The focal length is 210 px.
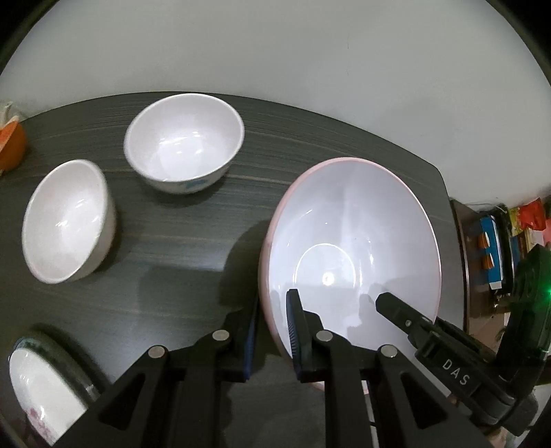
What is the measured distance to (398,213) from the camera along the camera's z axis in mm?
154

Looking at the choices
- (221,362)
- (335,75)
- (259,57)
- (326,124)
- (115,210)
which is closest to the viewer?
(221,362)

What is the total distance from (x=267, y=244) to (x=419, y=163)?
452 mm

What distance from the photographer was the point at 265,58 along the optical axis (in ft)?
0.656

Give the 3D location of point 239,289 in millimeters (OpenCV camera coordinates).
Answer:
(-31, 49, 192)

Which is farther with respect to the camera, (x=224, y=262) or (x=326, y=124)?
(x=326, y=124)

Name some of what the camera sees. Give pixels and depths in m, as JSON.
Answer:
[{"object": "pink bowl", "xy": [351, 248], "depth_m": 0.183}, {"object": "dark bench", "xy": [179, 248], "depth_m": 0.184}]

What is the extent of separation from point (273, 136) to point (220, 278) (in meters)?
0.184

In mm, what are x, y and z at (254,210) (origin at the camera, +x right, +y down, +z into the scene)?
(-19, -28, 217)

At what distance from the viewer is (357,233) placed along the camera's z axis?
6.98 inches

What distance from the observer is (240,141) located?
0.159m

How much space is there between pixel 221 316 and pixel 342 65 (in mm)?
333

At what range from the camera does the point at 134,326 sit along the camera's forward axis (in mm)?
152

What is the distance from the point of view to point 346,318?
0.174 metres

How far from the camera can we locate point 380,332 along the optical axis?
0.159 meters

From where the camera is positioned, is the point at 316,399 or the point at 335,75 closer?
the point at 316,399

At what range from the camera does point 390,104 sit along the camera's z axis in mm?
256

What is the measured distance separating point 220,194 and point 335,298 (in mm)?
150
